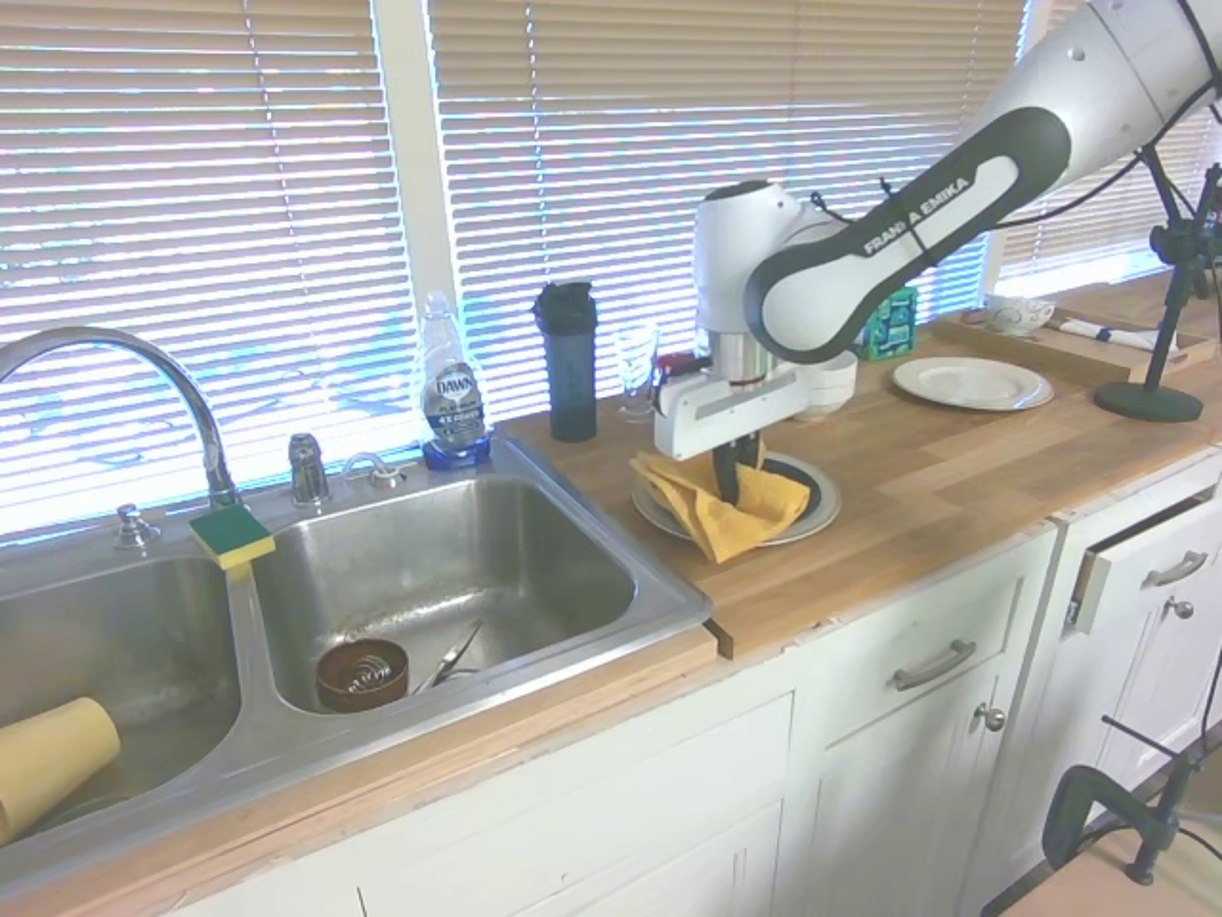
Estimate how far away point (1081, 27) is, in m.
0.534
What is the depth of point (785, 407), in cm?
84.5
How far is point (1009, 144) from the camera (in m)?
0.534
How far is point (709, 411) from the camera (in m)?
0.781
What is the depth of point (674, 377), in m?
0.756
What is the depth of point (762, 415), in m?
0.828
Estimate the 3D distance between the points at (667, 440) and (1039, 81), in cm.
42.2
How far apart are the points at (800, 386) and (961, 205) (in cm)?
31.1
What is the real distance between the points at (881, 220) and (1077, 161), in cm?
13.8
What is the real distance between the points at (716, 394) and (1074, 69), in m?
0.387
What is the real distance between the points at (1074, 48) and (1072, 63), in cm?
1.2
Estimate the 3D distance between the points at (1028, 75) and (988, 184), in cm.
8.4
